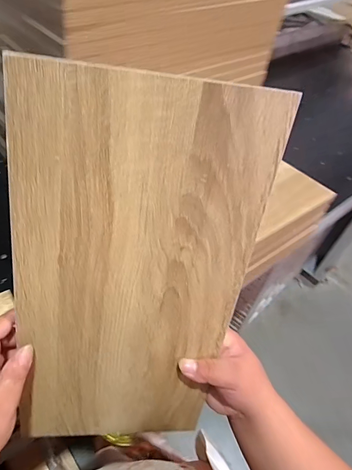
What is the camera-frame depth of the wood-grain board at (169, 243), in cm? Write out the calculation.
Edges: (150, 71), (150, 431)
Physical size across the view ≈ 31.7 cm
Size in pixels = 431 - 71 = 360 px
Focal length ≈ 340 px
Distance from the camera = focal length × physical size / size in pixels = 340 × 31.7 / 360 = 29.9 cm
